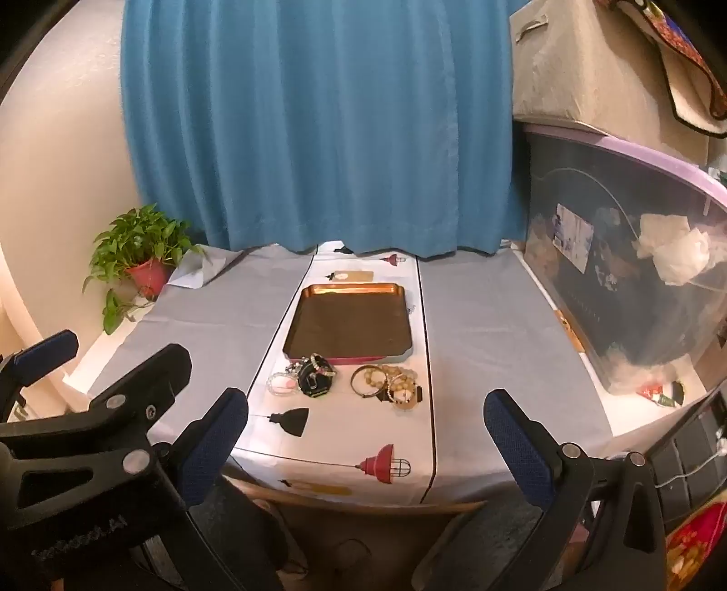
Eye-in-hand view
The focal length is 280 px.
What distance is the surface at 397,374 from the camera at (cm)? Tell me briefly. Looking through the camera, the surface at 397,374 is about 49.1cm away.
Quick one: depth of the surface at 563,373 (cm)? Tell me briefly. The range from the camera to the surface at 563,373 is 43.5cm.
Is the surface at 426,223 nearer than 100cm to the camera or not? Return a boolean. true
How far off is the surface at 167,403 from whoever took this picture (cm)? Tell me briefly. From the viewpoint of this photo, the surface at 167,403 is 7.7cm away.
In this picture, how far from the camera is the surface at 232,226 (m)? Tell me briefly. From the viewpoint of this photo, the surface at 232,226 is 0.828m away.
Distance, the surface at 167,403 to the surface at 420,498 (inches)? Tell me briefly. The distance from the surface at 167,403 to the surface at 420,498 is 17.5in.
